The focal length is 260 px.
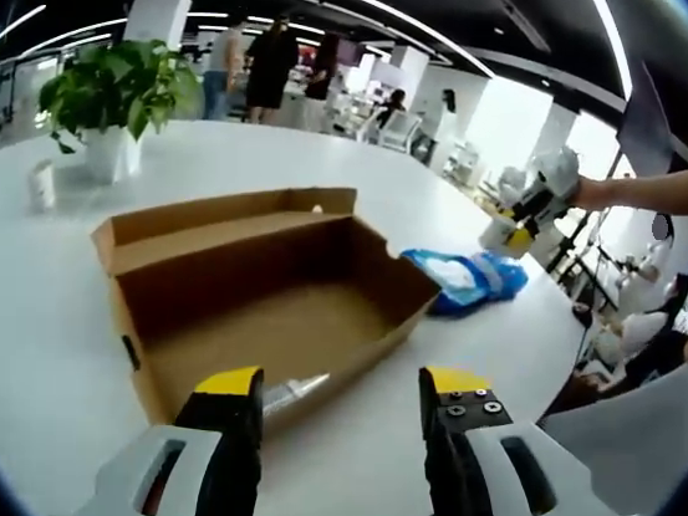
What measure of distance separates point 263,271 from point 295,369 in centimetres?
11.4

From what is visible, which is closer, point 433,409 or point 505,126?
point 433,409

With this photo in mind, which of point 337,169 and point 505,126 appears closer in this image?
point 337,169

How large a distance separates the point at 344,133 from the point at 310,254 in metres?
3.102

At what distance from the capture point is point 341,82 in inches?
118.78

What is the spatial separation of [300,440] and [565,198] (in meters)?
0.485

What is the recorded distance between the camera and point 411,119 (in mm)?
2755

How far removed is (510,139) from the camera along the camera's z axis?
4.060m

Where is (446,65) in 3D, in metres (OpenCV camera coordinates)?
(2.499, -4.703, 4.815)

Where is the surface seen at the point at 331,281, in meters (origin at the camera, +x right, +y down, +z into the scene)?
(-0.017, 0.032, 0.359)

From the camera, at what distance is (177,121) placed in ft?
2.544

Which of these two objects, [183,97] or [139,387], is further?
[183,97]

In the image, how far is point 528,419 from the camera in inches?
9.88

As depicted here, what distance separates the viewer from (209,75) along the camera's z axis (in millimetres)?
1895

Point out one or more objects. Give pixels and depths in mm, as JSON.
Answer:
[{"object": "box", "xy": [248, 287], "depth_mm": 285}]

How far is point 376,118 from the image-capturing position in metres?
2.788

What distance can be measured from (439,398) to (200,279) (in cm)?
22.7

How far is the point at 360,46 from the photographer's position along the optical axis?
258.9 cm
